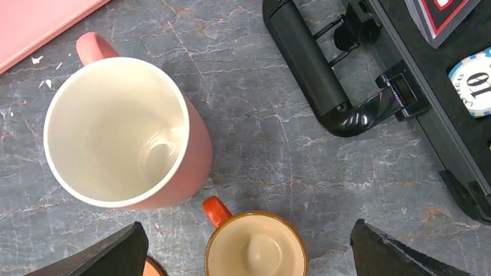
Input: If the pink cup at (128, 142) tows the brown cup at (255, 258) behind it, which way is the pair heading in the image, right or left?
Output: left
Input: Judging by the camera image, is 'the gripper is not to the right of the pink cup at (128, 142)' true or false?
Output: false
